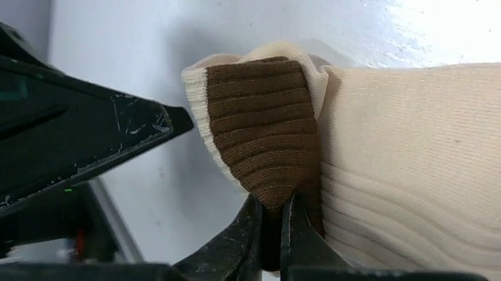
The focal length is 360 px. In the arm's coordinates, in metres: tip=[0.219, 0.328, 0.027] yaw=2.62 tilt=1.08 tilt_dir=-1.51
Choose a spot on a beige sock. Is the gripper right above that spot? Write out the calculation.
Beige sock: at (447, 164)
Where the gripper would land: (307, 197)
Offset right in the picture ≈ 0.062 m
Offset up in the picture ≈ 0.017 m
Picture right, in the arm's axes = (cos(yaw), sin(yaw)) = (cos(2.62), sin(2.62)) = (-0.867, 0.498)
Picture up, in the arm's axes = (-sin(yaw), cos(yaw)) = (-0.498, -0.867)
Move = offset right * picture right + offset up * picture up = 0.062 * (-0.867, 0.498) + 0.017 * (-0.498, -0.867) = (-0.062, 0.016) m
Target = tip + move = (0.219, 0.328) + (-0.062, 0.016) = (0.157, 0.344) m
Distance to move = sqrt((-0.062)^2 + 0.016^2) = 0.064 m
Lined up (within 0.02 m)? 0.064 >= 0.02, so no
